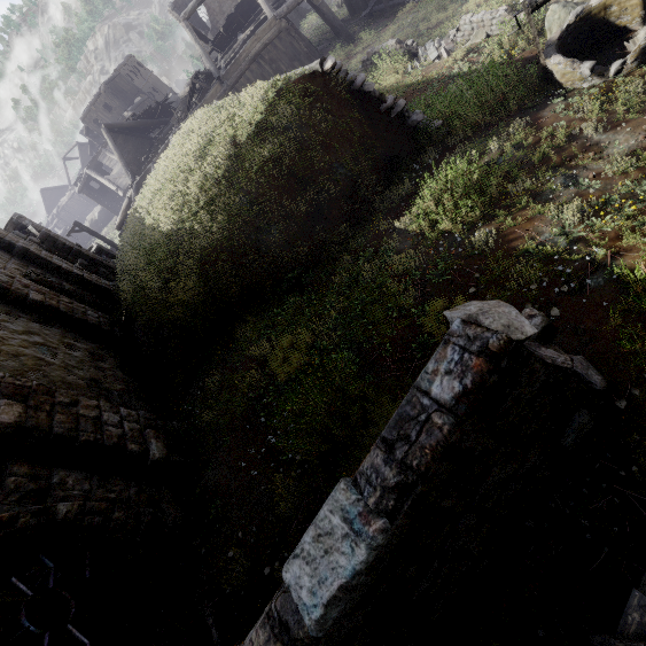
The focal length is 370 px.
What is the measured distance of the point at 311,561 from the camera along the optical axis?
2.37 metres

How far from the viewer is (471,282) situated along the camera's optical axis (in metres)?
5.49

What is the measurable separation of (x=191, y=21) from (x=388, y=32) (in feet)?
119

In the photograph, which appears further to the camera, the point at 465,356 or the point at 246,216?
the point at 246,216

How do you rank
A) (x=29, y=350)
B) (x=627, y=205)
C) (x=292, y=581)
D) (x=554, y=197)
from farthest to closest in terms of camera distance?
(x=29, y=350), (x=554, y=197), (x=627, y=205), (x=292, y=581)

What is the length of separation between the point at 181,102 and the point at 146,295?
2075 cm

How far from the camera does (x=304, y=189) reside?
7828 millimetres

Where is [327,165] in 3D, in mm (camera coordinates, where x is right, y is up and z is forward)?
(109, 3414, 7817)

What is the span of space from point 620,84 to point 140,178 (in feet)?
85.0

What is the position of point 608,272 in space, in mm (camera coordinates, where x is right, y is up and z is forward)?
(3489, 623, 4381)

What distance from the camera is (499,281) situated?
5.21 m

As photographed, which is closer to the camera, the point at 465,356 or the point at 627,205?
the point at 465,356

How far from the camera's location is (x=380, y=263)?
6850 mm

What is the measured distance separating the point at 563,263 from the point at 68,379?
846 centimetres

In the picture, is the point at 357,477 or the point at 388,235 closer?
the point at 357,477

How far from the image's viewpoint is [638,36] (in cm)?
602

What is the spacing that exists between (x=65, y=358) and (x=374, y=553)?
7817 mm

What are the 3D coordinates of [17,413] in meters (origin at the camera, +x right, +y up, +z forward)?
(-3.82, -1.13, 4.74)

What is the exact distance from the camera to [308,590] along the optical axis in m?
2.30

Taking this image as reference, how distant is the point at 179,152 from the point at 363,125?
5.41 m

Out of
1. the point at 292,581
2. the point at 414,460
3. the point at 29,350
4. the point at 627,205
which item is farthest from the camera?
the point at 29,350

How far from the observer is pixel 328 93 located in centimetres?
765

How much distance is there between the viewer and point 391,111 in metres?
8.10
